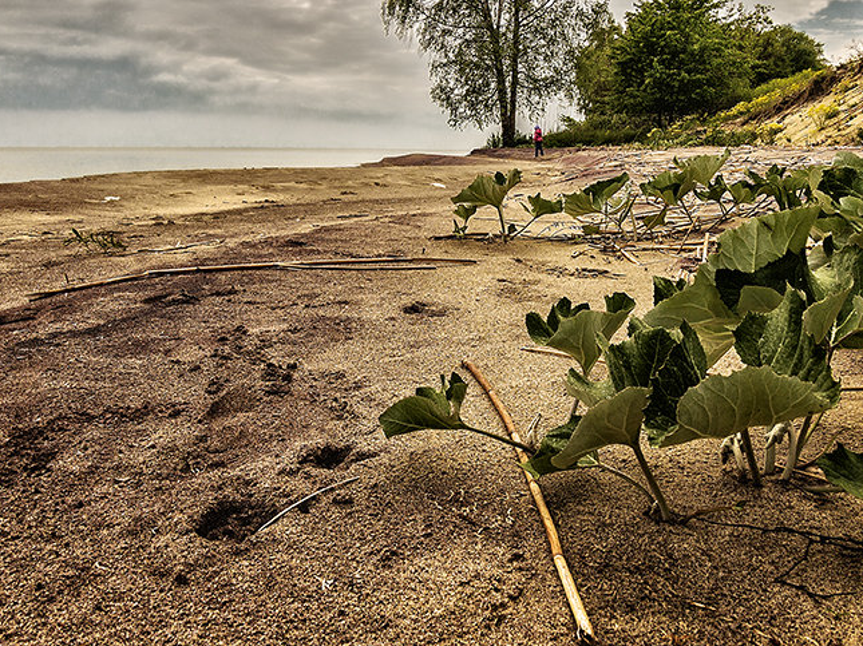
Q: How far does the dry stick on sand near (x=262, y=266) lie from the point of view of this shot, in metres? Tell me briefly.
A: 2.37 meters.
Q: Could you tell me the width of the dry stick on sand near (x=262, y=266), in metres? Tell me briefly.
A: Something like 0.02 meters.
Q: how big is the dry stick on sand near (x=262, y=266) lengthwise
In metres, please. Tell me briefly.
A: 1.45 meters, roughly.
